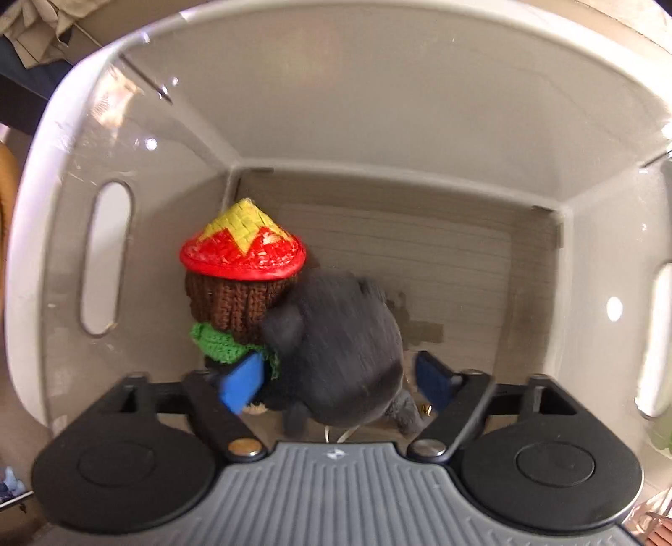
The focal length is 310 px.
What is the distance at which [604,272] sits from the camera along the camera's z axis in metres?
0.20

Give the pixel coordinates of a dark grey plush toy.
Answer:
[345,348]

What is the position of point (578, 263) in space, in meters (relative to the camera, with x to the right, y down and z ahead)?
(0.202, -0.019, 0.204)

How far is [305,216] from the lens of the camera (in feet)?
0.79

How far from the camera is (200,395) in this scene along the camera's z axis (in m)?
0.08

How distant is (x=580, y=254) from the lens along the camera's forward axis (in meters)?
0.20

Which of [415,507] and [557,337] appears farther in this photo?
[557,337]

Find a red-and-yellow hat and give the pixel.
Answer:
[241,276]

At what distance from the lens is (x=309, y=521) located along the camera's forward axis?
1.68 inches

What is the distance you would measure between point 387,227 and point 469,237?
0.06 metres

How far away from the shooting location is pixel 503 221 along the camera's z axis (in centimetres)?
22.0

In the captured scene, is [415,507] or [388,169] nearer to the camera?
[415,507]

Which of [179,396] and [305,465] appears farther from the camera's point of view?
[179,396]

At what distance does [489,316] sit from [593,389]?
13.2cm

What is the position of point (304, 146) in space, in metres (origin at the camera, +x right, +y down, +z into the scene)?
(-0.025, -0.111, 0.233)

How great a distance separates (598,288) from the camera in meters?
0.20

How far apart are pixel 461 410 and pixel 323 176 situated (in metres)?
0.21

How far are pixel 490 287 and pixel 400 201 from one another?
0.312ft

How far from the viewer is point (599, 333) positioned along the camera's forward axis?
0.20 meters
